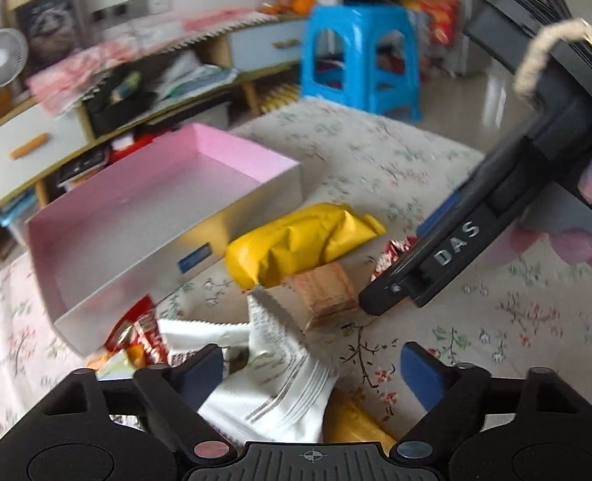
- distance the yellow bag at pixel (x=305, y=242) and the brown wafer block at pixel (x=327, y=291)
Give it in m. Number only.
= 0.041
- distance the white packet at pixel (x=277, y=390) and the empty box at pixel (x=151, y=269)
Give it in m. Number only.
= 0.150
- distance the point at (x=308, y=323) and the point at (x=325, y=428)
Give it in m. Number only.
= 0.081
